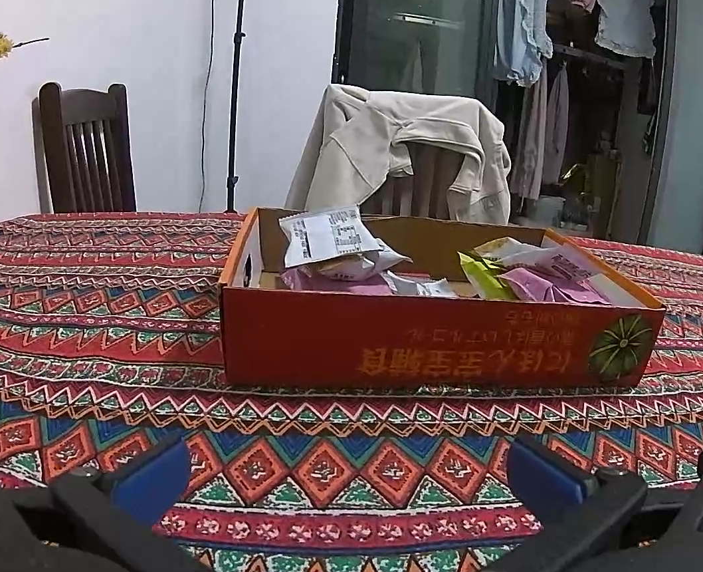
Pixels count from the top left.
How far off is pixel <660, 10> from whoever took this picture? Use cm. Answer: Around 239.8 centimeters.
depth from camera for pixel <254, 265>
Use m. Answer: About 0.456 meters from the camera.
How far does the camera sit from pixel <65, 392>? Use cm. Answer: Close to 28.5 centimeters.
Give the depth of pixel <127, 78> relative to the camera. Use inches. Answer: Estimated at 44.5 inches.
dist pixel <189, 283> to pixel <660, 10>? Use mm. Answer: Estimated: 3409 millimeters.
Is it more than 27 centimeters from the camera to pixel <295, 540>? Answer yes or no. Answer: no
